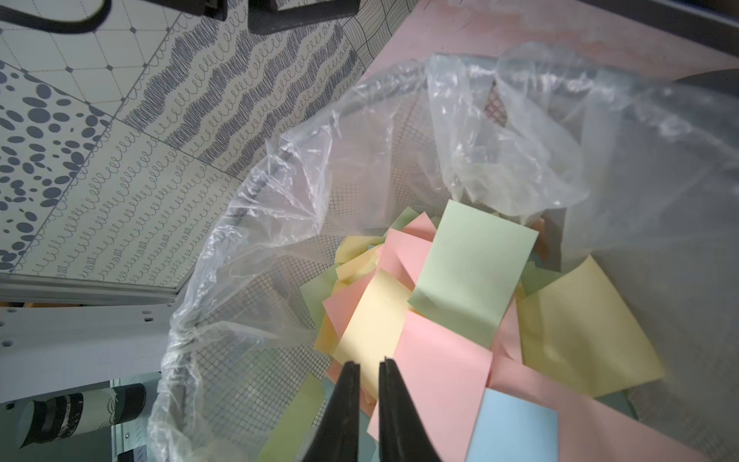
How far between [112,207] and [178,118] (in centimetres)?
19.7

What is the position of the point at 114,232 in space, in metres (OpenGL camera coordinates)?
(-0.474, -0.011, -0.487)

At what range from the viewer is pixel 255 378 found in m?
0.165

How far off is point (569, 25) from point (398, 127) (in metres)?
0.413

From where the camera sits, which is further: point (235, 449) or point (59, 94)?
point (59, 94)

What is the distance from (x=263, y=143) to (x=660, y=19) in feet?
1.821

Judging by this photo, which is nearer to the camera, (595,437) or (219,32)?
(595,437)

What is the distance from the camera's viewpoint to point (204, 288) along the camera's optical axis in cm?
14.3

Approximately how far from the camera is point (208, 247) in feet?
0.486

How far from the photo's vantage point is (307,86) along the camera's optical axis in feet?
1.713

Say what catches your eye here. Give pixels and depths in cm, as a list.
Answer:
- bin (241, 224): 14.9 cm

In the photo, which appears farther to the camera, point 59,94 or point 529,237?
point 59,94

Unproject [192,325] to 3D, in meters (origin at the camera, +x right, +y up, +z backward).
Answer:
(-0.095, -0.050, -0.142)

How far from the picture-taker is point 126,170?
1.429ft

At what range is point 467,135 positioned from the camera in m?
0.108

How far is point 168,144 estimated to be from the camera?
0.446 metres

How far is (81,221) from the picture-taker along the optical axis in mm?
444
